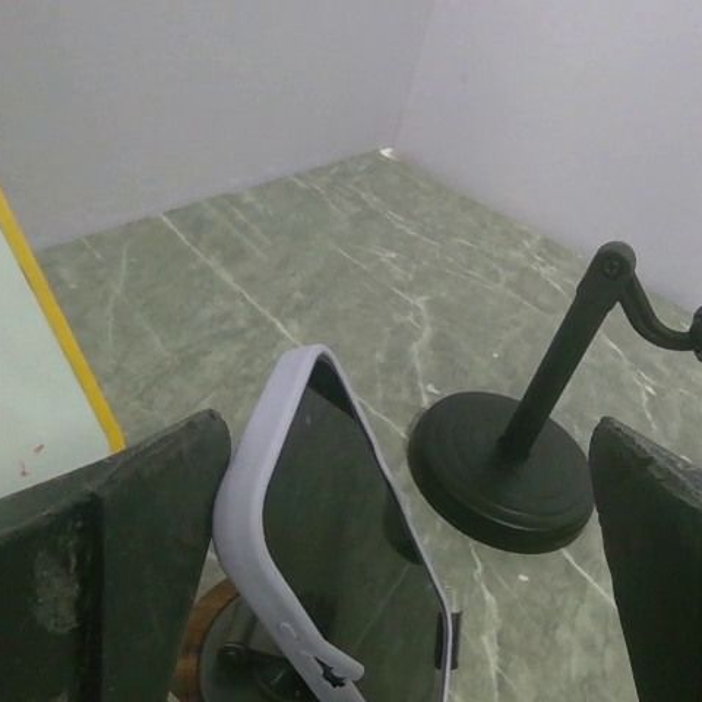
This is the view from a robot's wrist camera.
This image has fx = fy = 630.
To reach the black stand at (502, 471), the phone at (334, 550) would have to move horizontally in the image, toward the right.
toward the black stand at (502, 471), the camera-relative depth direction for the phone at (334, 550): farther
